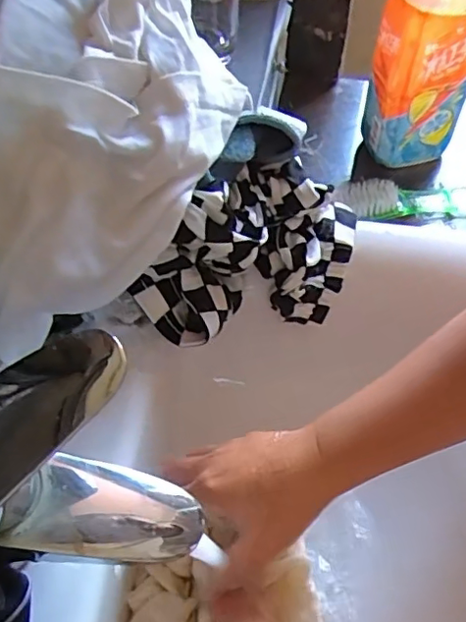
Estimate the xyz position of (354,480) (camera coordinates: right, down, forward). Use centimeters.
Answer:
(7.0, 9.7, 31.7)

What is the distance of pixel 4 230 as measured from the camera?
30.8 cm

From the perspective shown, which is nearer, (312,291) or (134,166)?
(134,166)

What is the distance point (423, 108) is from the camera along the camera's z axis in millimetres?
586

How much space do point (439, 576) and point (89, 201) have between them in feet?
1.129

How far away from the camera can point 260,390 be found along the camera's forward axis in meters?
0.533

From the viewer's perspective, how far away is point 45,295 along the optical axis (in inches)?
12.65

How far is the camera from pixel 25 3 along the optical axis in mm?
326

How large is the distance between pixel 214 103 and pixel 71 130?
9.6 cm

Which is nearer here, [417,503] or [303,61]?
[417,503]

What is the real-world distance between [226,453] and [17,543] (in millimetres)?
145

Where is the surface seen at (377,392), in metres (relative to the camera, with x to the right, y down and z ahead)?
(0.084, 0.048, 0.327)

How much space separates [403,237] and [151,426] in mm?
248

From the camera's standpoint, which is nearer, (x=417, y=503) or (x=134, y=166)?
(x=134, y=166)

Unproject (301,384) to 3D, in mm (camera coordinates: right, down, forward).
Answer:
(65, 71, 538)

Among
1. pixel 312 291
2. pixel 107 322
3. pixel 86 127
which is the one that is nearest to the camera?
pixel 86 127

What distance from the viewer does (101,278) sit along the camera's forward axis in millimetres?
328

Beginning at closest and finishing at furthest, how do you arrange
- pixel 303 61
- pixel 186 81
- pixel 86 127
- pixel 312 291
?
1. pixel 86 127
2. pixel 186 81
3. pixel 312 291
4. pixel 303 61

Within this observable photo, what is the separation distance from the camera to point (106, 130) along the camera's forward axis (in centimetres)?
31.2

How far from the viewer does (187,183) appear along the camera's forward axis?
34.3 centimetres

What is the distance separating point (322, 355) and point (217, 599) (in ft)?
0.801

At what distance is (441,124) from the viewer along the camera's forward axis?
60.9 centimetres

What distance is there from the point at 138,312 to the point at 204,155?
0.368ft
